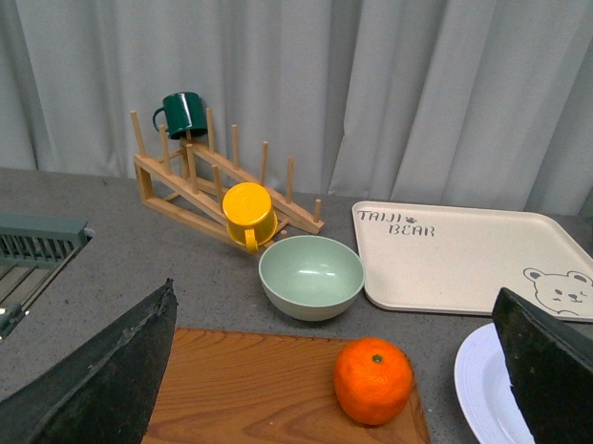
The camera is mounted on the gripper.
(1) Give the depth of point [281, 259] relative to the camera. I need it in m. Roughly is fine. Digits only.
Solution: 0.53
(2) Give the depth of point [579, 21] relative to the camera. I need it in m. Roughly is fine. Digits only.
Solution: 0.58
(3) Give the depth of point [45, 391] relative to the camera. I need it in m. Roughly is fine. Digits only.
Solution: 0.06
(4) Give the depth of point [466, 176] relative to the camera. I need it in m. Roughly is fine. Digits only.
Solution: 0.73
(5) Give the depth of point [419, 96] relative to the camera. I need it in m. Roughly is fine. Digits only.
Solution: 0.67
(6) Give the depth of point [11, 211] relative to the camera. I need it in m. Roughly is fine. Digits only.
Solution: 0.68
(7) From this vantage point, how far off is point [54, 381], in m? Roughly is fine. Digits only.
Solution: 0.06
